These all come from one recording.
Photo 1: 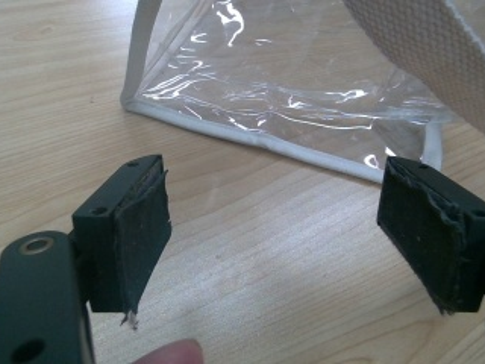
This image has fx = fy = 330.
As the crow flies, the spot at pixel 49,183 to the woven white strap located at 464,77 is 0.203m.
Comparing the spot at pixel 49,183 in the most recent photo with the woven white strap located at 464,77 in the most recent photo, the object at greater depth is the spot at pixel 49,183 in the most recent photo.
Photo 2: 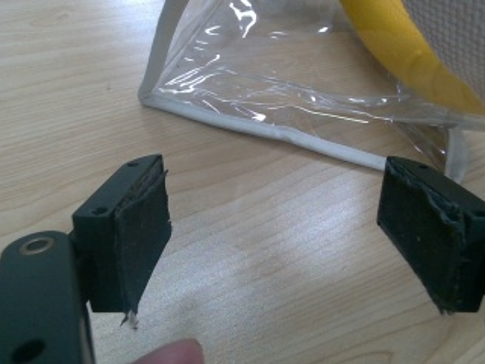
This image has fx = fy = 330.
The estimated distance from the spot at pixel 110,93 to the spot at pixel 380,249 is 0.195m.
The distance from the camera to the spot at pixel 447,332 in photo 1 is 0.160m.
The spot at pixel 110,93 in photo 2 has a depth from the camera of 0.221m.
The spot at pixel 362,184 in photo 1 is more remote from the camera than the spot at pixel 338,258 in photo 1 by 0.028m.
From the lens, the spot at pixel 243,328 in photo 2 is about 0.151m away.
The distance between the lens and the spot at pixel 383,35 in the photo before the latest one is 0.102m.
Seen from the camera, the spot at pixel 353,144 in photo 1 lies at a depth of 0.221m.
